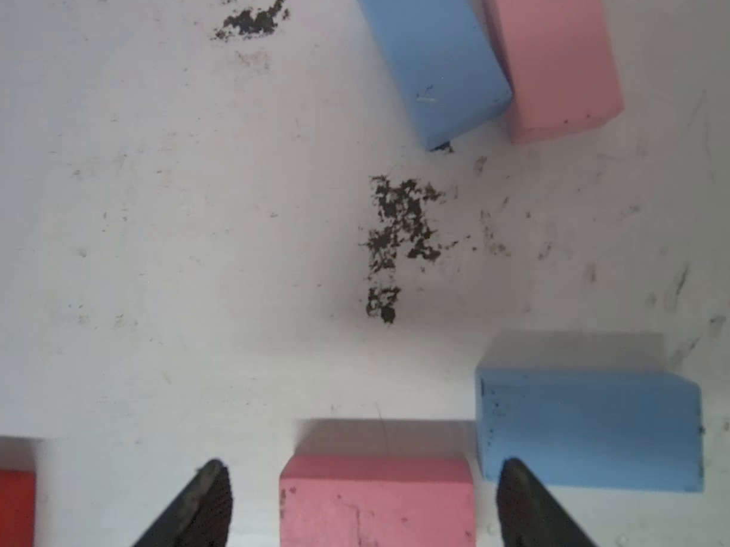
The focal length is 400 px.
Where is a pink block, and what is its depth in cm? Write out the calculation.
Position in the image: (378, 516)
Endpoints: (280, 515), (475, 521)
Apparent span = sqrt((475 - 280)^2 + (521 - 515)^2) = 195 px
Actual span ≈ 6.0 cm
Distance from the camera = focal length * actual span / apparent span = 400 * 6.0 / 195 = 12.3 cm
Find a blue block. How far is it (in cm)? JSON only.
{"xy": [590, 430], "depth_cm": 11.7}
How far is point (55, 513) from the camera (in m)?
0.152
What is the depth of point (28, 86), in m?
0.159
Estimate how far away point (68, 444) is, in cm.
15.2
